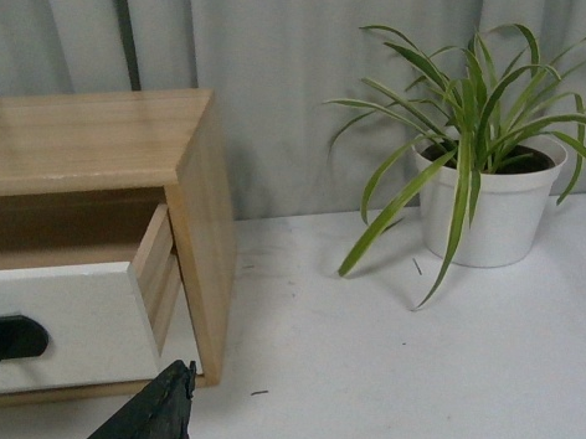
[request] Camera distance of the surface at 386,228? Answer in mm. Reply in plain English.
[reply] From the lens, the surface at 386,228 is about 698 millimeters away.
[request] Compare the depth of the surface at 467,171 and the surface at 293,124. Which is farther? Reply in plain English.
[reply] Of the two, the surface at 467,171 and the surface at 293,124, the farther is the surface at 293,124.
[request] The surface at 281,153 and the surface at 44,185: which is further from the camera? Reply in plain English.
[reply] In terms of distance to the camera, between the surface at 281,153 and the surface at 44,185 the larger belongs to the surface at 281,153.
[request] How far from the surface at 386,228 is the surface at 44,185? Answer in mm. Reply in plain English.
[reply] The direct distance between the surface at 44,185 and the surface at 386,228 works out to 459 millimeters.
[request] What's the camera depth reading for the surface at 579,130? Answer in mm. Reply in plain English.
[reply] The surface at 579,130 has a depth from the camera of 606 millimeters.
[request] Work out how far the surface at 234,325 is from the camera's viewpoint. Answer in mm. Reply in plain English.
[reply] The depth of the surface at 234,325 is 534 millimeters.
